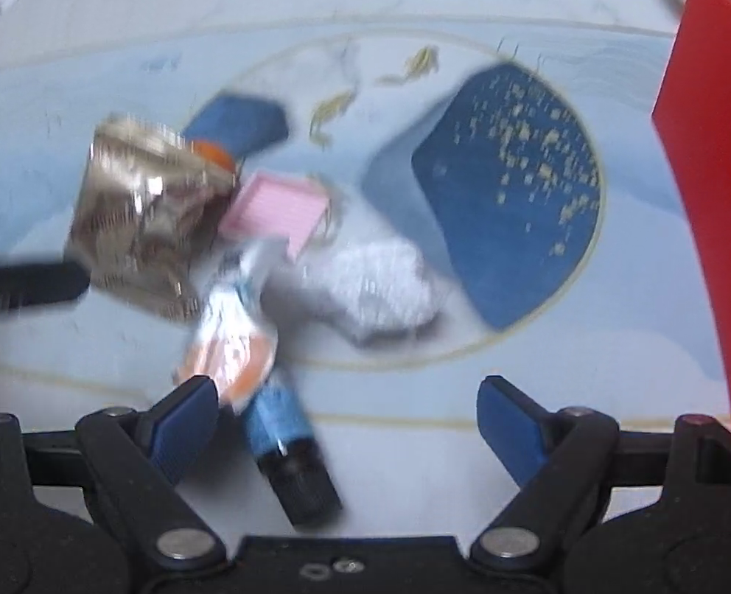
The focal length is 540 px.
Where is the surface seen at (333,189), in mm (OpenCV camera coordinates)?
(-17, -57, 285)

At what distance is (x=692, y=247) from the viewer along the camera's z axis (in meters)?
0.24

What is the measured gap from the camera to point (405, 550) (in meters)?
0.06

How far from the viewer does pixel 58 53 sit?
407mm

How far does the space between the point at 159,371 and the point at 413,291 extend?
120 millimetres

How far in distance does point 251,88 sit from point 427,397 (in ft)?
0.77

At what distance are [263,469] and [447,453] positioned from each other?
0.07 meters

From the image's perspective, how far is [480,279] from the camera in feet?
0.81

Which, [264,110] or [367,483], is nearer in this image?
[367,483]

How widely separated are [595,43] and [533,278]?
21.3cm

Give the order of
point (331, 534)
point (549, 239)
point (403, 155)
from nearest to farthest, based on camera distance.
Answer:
point (331, 534) < point (549, 239) < point (403, 155)

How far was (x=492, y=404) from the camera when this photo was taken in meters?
0.13

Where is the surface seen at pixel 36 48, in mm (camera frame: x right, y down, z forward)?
(-319, -236, 422)

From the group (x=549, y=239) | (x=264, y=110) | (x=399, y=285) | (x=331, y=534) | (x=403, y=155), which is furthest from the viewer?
(x=264, y=110)

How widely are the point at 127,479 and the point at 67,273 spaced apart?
4.91 inches

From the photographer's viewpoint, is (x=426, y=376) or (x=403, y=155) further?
(x=403, y=155)

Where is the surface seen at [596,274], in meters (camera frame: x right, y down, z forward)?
(0.109, -0.009, 0.244)

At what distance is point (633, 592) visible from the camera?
0.05 metres

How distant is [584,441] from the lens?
87 millimetres

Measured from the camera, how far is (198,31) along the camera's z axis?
0.39 meters

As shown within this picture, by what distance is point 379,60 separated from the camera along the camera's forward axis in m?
0.34

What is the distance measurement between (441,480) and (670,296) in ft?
0.45
